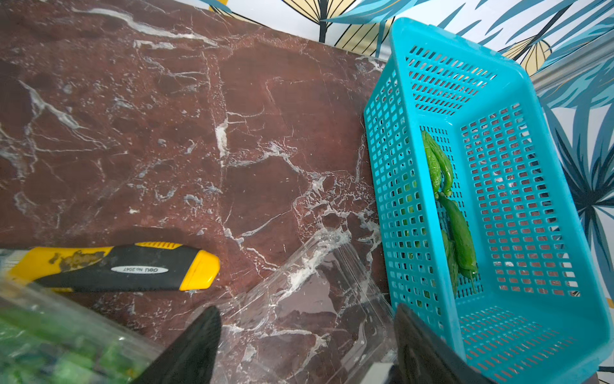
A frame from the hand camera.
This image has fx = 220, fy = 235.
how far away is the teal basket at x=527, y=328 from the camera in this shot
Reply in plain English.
About 10.2 inches.

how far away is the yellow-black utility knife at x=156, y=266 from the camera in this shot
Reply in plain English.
About 6.8 inches.

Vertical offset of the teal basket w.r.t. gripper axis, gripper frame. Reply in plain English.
You need 6.6 inches down.

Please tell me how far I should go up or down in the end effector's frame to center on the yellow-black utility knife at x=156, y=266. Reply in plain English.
You'd move 1.6 inches down.

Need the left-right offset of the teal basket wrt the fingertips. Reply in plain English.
Something like 10.5 inches to the right.

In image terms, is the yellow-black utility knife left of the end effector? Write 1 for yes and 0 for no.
1

